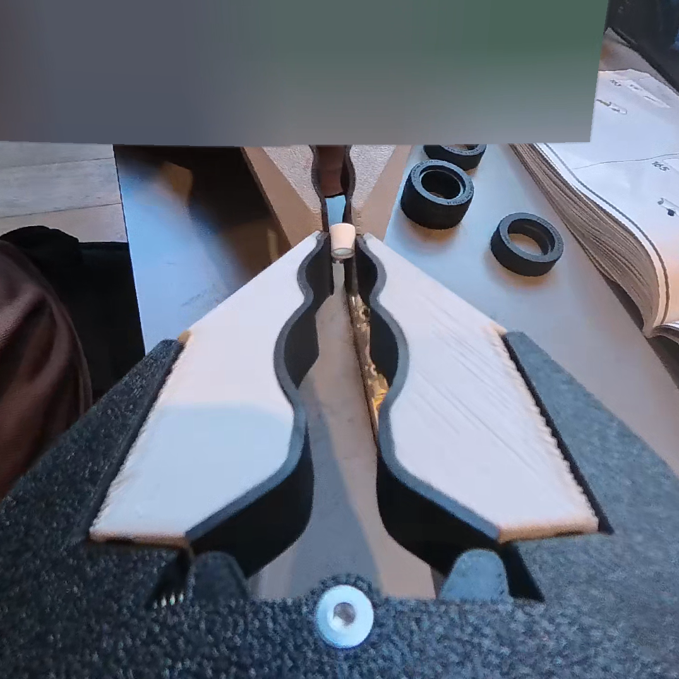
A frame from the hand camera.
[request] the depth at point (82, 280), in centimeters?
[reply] 39.5 centimeters.
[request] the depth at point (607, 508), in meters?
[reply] 0.068 meters.
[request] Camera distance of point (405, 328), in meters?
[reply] 0.098 meters.
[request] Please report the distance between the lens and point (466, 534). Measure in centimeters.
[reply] 6.8 centimeters.
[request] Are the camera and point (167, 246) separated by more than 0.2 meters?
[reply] Yes.
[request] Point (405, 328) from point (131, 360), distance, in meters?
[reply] 0.323 meters.
